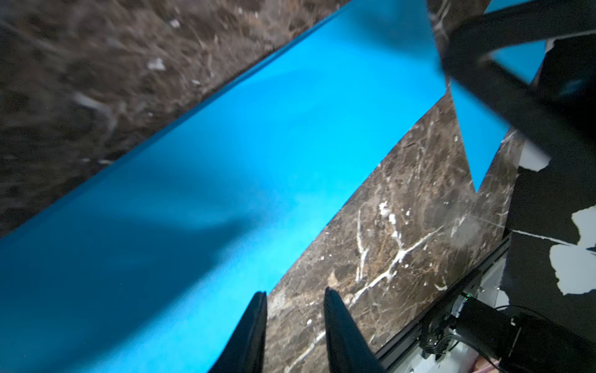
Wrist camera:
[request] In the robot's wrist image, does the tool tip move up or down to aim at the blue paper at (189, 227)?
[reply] up
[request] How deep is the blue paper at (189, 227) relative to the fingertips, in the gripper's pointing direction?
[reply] 24 mm
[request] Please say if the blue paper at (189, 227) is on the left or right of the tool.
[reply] left
